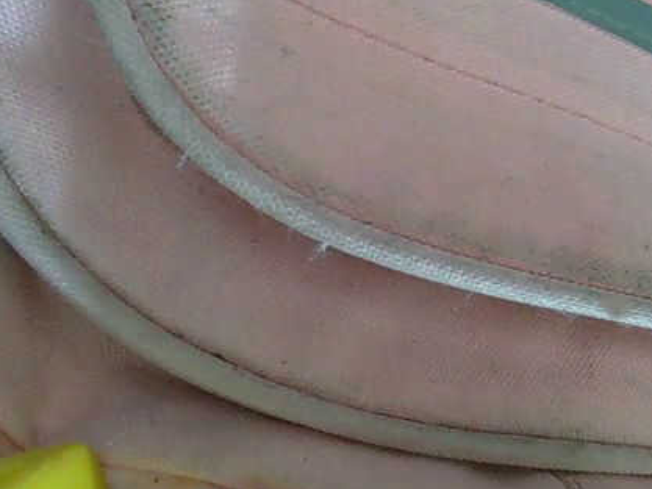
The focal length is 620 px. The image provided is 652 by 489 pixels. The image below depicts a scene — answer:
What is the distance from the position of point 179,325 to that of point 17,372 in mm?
29

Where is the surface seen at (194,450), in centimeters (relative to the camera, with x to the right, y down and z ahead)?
(-2.2, 3.4, 10.4)

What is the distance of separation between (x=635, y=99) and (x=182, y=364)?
10.2cm

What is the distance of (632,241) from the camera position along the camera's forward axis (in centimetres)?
11.3

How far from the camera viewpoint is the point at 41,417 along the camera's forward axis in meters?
0.106

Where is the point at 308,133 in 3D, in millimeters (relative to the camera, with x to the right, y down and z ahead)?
(-3, -18, 101)

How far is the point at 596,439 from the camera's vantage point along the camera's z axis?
0.112 metres

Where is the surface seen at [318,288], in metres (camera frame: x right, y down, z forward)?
(-0.001, 0.007, 0.106)

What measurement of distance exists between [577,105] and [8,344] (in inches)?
4.36

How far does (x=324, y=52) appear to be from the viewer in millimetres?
105

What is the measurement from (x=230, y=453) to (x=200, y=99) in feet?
0.189

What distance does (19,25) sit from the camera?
0.095 m

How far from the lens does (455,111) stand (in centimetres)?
10.9

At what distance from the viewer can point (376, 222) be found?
0.100m

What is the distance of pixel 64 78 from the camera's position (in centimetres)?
9.7

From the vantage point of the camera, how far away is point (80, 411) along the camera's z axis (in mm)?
107

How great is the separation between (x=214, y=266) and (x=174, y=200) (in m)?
0.012

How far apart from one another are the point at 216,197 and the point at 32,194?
2.7 centimetres
